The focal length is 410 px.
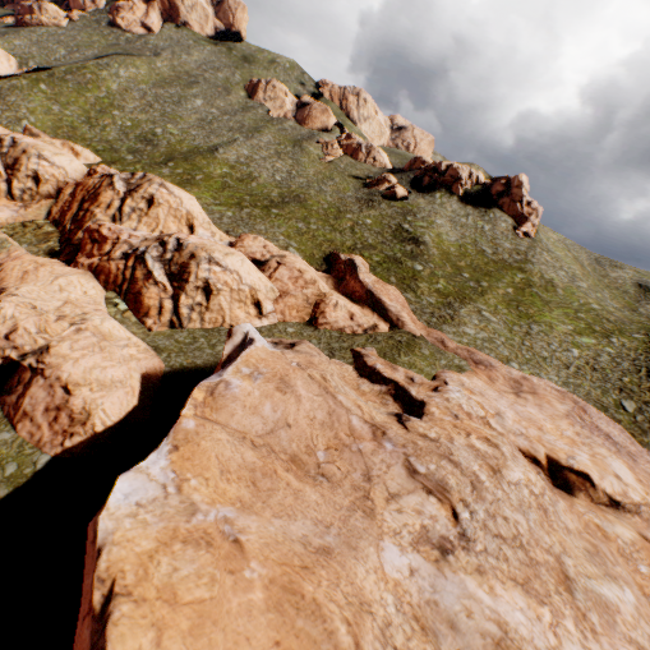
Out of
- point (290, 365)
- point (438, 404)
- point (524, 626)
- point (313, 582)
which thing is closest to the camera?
point (313, 582)

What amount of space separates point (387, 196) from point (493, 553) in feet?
204

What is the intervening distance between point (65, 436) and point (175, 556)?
50.0ft

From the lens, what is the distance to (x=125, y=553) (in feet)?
41.1

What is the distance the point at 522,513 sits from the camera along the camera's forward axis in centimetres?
1940

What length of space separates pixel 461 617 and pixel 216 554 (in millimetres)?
8619

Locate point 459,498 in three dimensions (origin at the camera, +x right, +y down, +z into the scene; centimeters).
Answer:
(612, 785, 1878)

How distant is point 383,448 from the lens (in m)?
20.9

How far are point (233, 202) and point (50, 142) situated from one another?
92.1 ft

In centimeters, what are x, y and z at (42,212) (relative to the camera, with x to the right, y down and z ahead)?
(-3218, -1295, 4683)

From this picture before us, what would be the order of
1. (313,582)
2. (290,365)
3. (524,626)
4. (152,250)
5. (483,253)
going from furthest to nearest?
1. (483,253)
2. (152,250)
3. (290,365)
4. (524,626)
5. (313,582)

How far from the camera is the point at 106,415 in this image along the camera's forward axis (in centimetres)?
2486

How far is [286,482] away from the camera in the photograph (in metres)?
17.9

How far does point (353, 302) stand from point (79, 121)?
207 feet

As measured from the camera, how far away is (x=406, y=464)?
20.0 m

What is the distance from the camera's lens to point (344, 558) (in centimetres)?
1457

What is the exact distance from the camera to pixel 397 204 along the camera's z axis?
227 ft

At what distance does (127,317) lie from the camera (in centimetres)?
3494

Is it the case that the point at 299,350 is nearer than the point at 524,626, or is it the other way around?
the point at 524,626

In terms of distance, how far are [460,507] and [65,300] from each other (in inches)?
1227

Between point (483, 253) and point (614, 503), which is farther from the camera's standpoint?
point (483, 253)

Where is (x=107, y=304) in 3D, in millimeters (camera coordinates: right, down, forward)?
(-18359, -1815, 34960)

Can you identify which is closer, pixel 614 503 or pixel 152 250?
pixel 614 503
